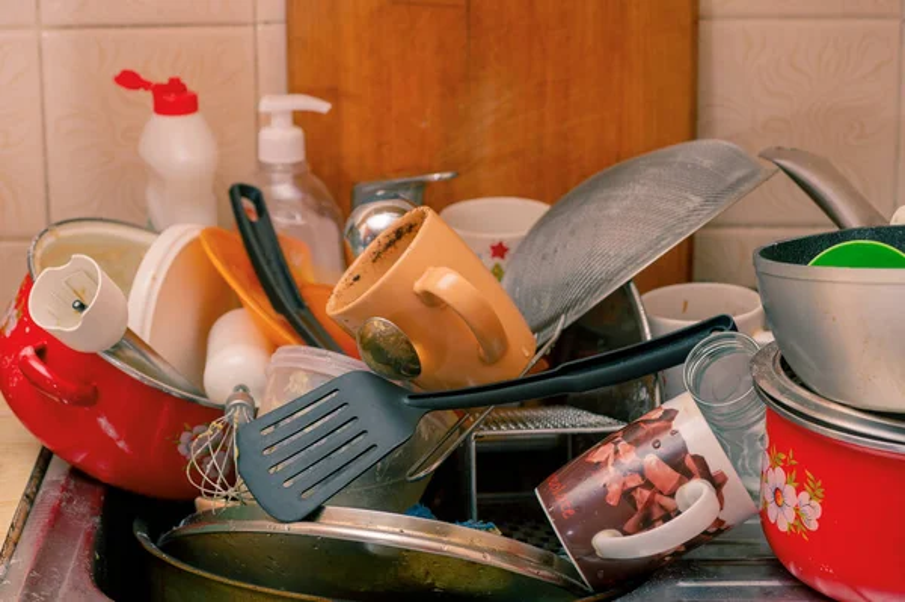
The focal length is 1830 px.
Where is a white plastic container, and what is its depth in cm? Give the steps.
Pixel: (299, 186)
Endpoints: (272, 95), (329, 284)
Apparent size = √((329 − 272)² + (284 − 95)²) = 197 px
True size ≈ 14.0 cm
Depth = focal length × true size ÷ apparent size = 1830 × 14.0 ÷ 197 = 130.1 cm
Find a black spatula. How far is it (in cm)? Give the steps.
Pixel: (391, 415)
Endpoints: (242, 465), (735, 329)
Apparent size = √((735 − 242)² + (465 − 329)²) = 511 px
True size ≈ 28.9 cm
Depth = focal length × true size ÷ apparent size = 1830 × 28.9 ÷ 511 = 103.5 cm
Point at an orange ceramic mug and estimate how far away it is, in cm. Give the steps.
Pixel: (436, 304)
Endpoints: (365, 249), (522, 368)
Apparent size = √((522 − 365)² + (368 − 249)²) = 197 px
True size ≈ 11.4 cm
Depth = focal length × true size ÷ apparent size = 1830 × 11.4 ÷ 197 = 105.9 cm
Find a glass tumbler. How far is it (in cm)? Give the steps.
Pixel: (730, 400)
Endpoints: (712, 335), (757, 500)
Apparent size = √((757 − 712)² + (500 − 335)²) = 171 px
True size ≈ 9.5 cm
Depth = focal length × true size ÷ apparent size = 1830 × 9.5 ÷ 171 = 101.7 cm
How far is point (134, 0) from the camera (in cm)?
134.2
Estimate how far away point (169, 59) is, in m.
1.36
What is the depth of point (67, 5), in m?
1.34
